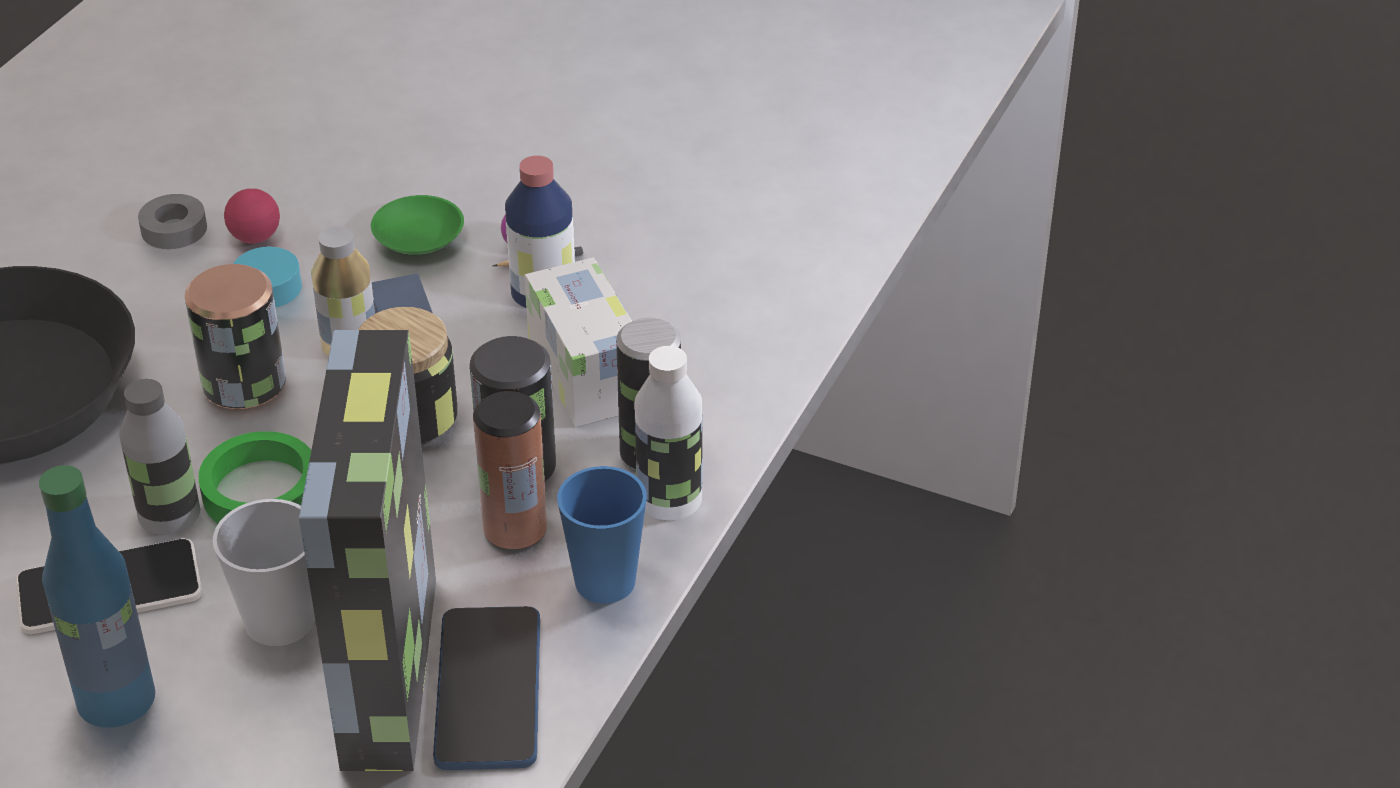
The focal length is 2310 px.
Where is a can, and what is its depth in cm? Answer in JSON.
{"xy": [236, 336], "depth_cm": 196.2}
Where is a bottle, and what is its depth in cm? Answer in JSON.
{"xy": [537, 224], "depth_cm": 205.7}
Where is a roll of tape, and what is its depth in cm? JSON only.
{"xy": [172, 231], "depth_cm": 218.0}
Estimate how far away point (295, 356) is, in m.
2.07
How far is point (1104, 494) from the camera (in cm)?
307.9
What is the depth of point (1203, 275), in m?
3.43
